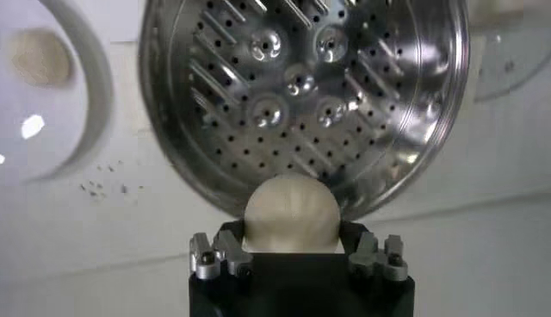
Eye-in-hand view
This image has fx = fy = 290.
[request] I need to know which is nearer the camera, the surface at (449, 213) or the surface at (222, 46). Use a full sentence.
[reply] Looking at the surface at (449, 213) and the surface at (222, 46), the camera sits closer to the surface at (222, 46).
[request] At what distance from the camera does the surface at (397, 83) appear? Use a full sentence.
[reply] The range from the camera to the surface at (397, 83) is 33.5 cm.
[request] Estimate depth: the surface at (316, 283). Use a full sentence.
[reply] The camera is separated from the surface at (316, 283) by 14.4 cm.
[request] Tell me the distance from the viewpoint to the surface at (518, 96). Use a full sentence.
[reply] Seen from the camera, the surface at (518, 96) lies at a depth of 51.3 cm.
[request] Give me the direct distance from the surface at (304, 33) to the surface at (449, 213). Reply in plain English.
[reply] Straight-line distance, the surface at (304, 33) to the surface at (449, 213): 48.9 cm.
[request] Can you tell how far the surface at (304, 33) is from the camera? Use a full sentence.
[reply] The surface at (304, 33) sits 31.0 cm from the camera.
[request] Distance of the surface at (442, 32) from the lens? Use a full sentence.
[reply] The depth at the surface at (442, 32) is 27.5 cm.
